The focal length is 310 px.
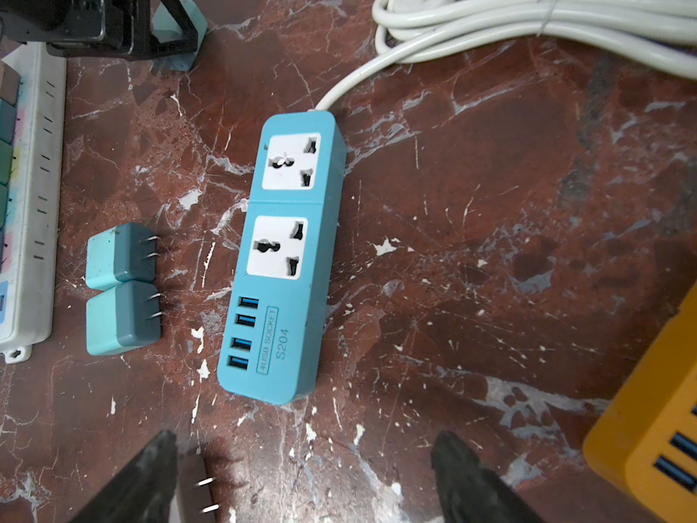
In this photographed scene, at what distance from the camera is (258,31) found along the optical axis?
10.19 inches

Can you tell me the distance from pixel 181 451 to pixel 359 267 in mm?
164

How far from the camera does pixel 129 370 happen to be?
21.6 centimetres

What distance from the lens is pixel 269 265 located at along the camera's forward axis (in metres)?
0.18

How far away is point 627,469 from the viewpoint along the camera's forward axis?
0.429 ft

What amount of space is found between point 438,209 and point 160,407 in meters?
0.22

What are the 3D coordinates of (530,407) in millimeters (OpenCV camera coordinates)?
(86, 66, 166)

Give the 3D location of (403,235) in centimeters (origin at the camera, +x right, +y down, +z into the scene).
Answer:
(3.1, -1.4, 19.6)

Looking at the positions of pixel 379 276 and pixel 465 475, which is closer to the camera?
pixel 465 475

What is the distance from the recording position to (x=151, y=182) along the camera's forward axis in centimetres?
25.0

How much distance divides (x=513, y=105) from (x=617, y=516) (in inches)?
7.58

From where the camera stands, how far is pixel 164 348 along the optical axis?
21.3 centimetres

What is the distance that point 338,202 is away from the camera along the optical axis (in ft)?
0.66

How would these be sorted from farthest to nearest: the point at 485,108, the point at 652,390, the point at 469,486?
1. the point at 485,108
2. the point at 652,390
3. the point at 469,486

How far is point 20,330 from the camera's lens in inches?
8.45

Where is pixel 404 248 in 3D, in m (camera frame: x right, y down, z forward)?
(0.032, -0.007, 0.194)

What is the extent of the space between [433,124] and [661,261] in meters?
0.13

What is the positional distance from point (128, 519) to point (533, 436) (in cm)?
17.0

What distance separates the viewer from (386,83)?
0.22 meters

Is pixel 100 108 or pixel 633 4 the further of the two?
pixel 100 108

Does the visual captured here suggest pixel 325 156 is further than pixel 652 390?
Yes

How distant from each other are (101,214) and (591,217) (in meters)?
0.35

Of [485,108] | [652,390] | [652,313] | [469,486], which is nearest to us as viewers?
[469,486]
